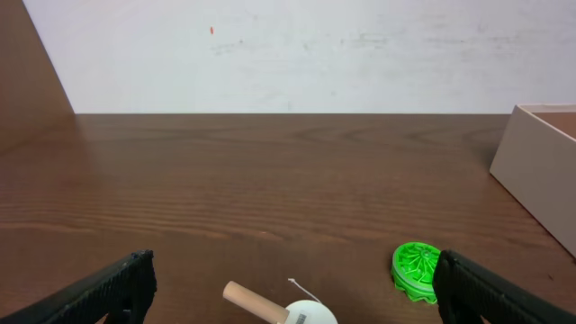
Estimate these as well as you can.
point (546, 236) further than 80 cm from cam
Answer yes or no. No.
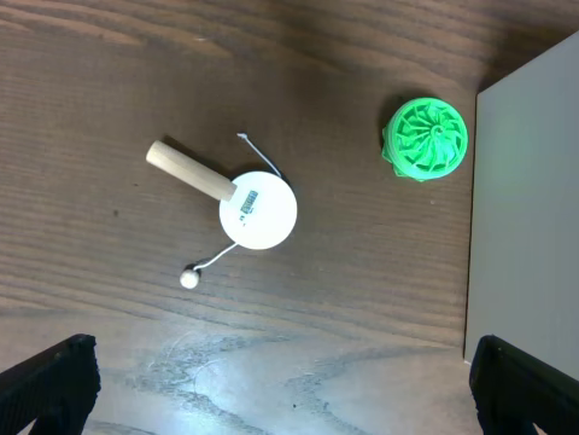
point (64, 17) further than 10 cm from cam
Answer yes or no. Yes.
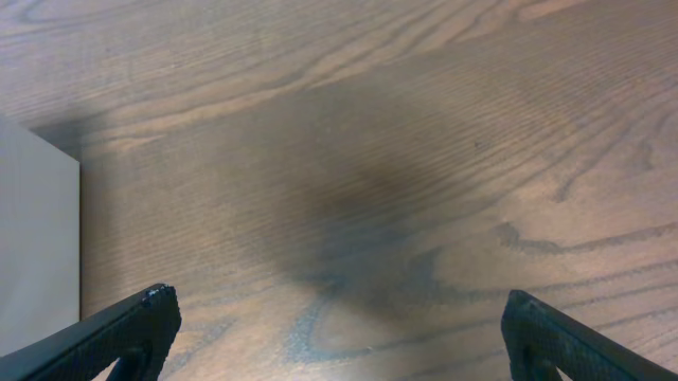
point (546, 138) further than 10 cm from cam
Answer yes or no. Yes.
